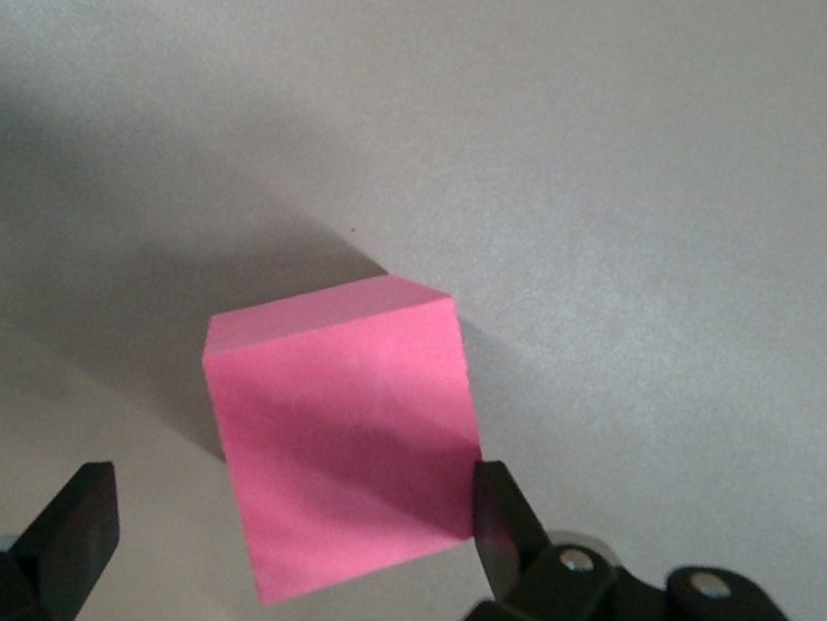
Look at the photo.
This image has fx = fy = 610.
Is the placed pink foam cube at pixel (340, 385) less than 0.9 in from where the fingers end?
no
